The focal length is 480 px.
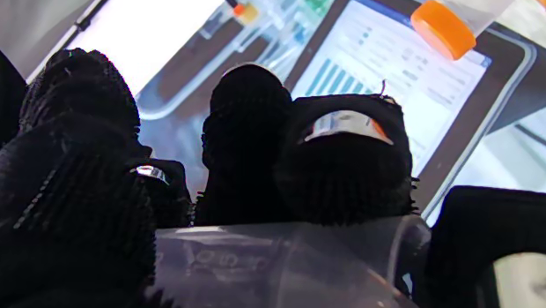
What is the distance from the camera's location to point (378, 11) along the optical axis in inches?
35.67

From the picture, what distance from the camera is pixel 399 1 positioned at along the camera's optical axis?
2.916 feet

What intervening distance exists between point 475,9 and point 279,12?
819 mm

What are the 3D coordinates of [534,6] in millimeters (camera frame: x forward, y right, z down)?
(505, 259, -147)

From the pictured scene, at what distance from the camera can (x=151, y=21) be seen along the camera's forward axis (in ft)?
4.146

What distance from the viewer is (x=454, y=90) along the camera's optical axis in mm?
760

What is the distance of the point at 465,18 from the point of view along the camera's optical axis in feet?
0.831

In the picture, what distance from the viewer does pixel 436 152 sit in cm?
73.0

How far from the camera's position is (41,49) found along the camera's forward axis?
60.00 inches

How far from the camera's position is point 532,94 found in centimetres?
69.6

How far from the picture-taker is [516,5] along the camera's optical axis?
0.536m

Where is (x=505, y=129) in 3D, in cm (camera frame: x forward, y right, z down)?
(69.5, 31.8, -3.4)

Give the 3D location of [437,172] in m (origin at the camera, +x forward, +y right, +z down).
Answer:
(0.715, 0.233, 0.026)
